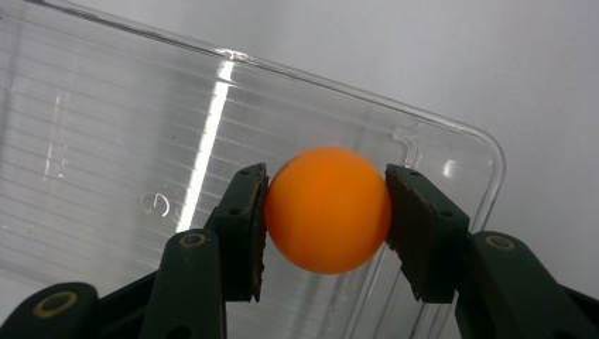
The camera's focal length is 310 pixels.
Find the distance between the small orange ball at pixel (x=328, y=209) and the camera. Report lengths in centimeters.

7.3 cm.

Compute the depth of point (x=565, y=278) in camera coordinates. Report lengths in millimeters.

162 mm.

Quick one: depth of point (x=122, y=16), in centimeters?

16.7 cm.

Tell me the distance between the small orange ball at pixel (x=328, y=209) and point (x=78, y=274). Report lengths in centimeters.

19.6 cm.

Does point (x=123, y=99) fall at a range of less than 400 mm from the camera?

Yes.

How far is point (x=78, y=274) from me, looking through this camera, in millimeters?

191 mm.

